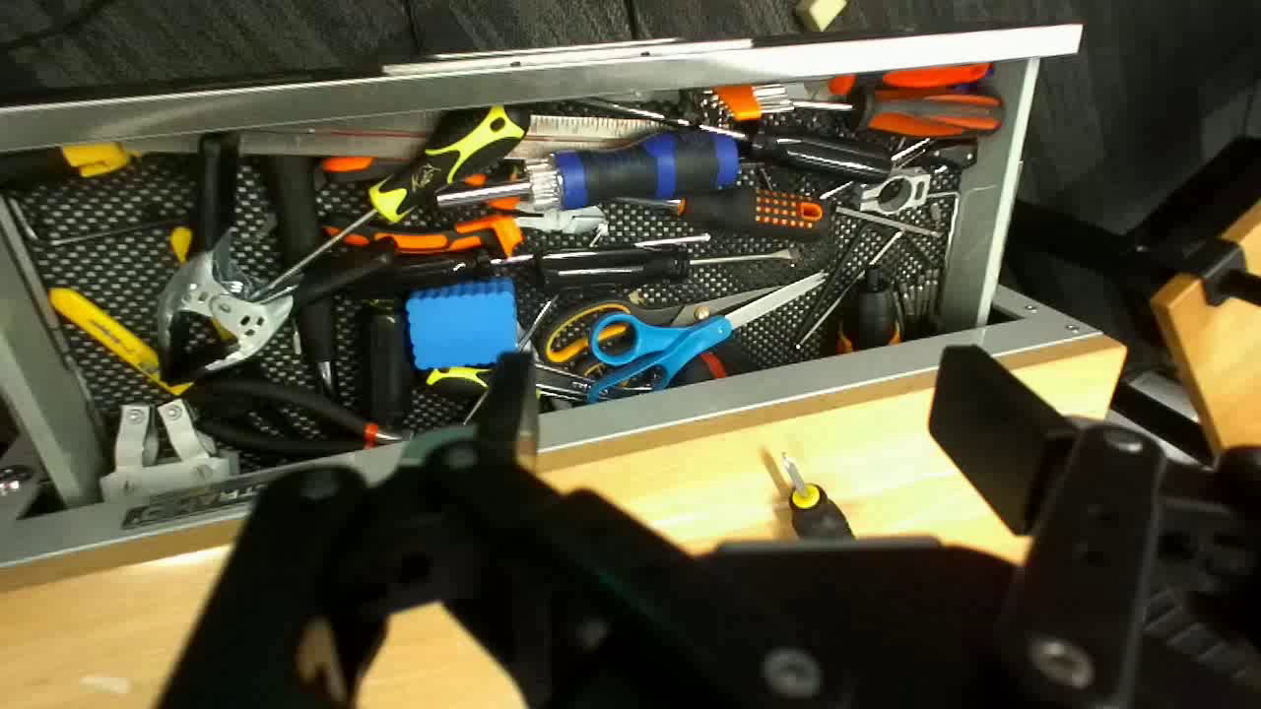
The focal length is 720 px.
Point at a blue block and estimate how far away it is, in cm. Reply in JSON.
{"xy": [461, 316], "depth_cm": 45.6}
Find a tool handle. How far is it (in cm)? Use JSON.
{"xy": [479, 134], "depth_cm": 39.8}
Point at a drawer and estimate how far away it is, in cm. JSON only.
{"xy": [303, 106], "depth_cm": 36.9}
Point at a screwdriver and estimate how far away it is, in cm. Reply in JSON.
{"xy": [847, 159], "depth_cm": 49.4}
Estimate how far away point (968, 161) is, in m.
0.55
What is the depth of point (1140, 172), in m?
1.53
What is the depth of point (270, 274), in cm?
43.9
